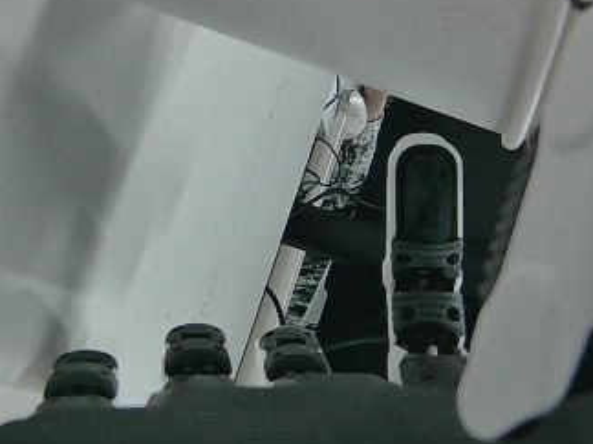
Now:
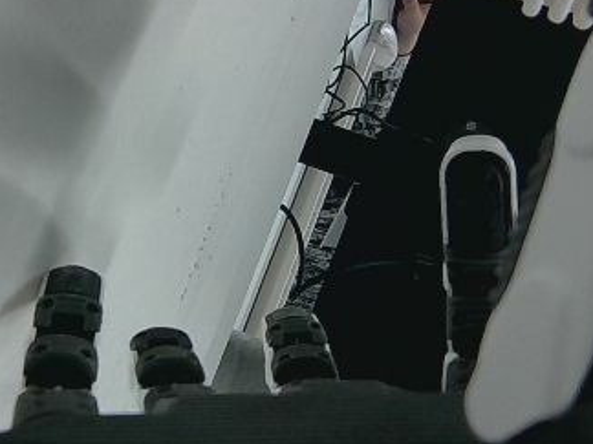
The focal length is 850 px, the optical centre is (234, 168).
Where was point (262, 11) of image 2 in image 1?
[243, 114]
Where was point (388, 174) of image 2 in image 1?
[367, 252]
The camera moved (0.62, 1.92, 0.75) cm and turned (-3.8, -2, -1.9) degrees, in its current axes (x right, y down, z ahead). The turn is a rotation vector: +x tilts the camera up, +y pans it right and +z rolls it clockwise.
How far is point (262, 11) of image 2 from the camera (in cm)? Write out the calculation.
In image 1: (243, 114)
Lens distortion: small
With the camera's turn undone = (243, 114) rotated by (3.8, 2, 1.9) degrees = (276, 58)
Parallax in y = 58 − 11 = 47 px
Pixels from centre = 58 − 168 = -110 px
Depth = (focal length × move down − pixels from centre × move ahead) ÷ parallax = (850 × 1.92 − (-110) × 0.75) ÷ 47 = (1632 − (-82.5)) ÷ 47 = 1714.5 ÷ 47 = 36.5 cm
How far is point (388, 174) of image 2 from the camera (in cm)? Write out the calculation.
In image 1: (367, 252)
Lens distortion: small
With the camera's turn undone = (367, 252) rotated by (3.8, 2, 1.9) degrees = (395, 201)
Parallax in y = 201 − 174 = 27 px
Pixels from centre = 201 − 168 = 33 px
Depth = (focal length × move down − pixels from centre × move ahead) ÷ parallax = (850 × 1.92 − 33 × 0.75) ÷ 27 = (1632 − 24.75) ÷ 27 = 1607.25 ÷ 27 = 59.5 cm
